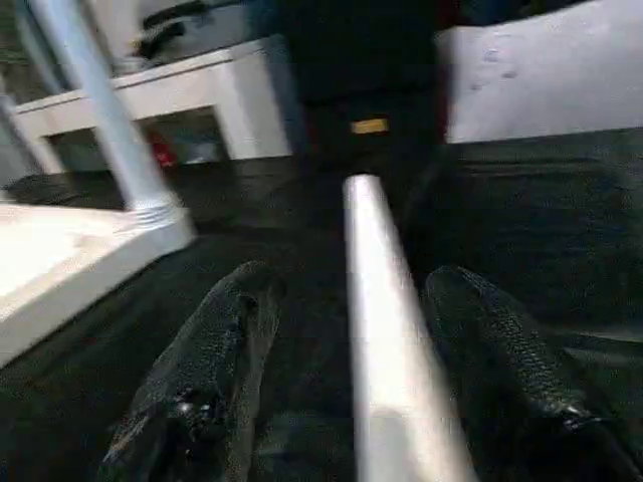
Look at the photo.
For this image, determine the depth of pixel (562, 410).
About 63 mm.
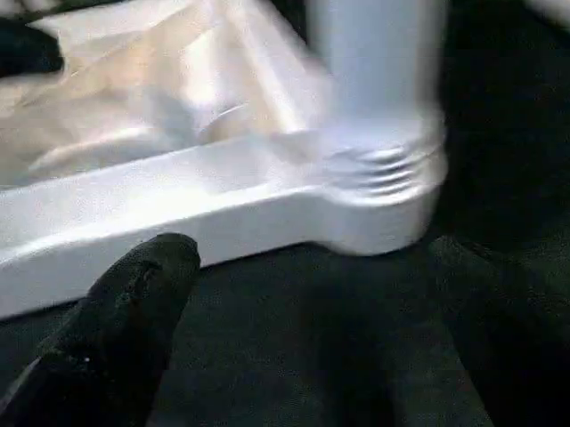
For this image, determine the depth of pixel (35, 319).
About 248 mm.
